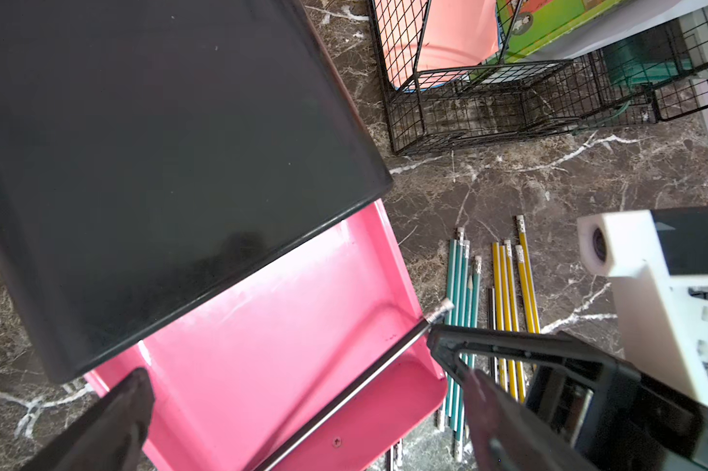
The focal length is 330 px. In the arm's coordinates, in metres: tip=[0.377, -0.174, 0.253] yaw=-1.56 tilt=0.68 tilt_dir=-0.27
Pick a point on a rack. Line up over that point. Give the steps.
Rack: at (646, 80)
Going straight down, the gripper lands at: (265, 320)
Offset right in the picture ≈ 0.341 m
Offset up in the picture ≈ 0.189 m
Picture right, in the arm's axes = (cos(yaw), sin(yaw)) = (cos(-1.56), sin(-1.56)) = (0.011, -1.000)
Picture up, in the arm's axes = (-sin(yaw), cos(yaw)) = (1.000, 0.011)
Move = offset right · picture right + offset up · picture up = 0.341 · (0.011, -1.000) + 0.189 · (1.000, 0.011) = (0.193, -0.339) m
Goal = tip + move = (0.377, -0.174) + (0.193, -0.339) = (0.570, -0.513) m
Distance to move = √(0.193² + (-0.339)²) = 0.390 m
Already lined up (within 0.02 m)? 0.390 ≥ 0.02, so no
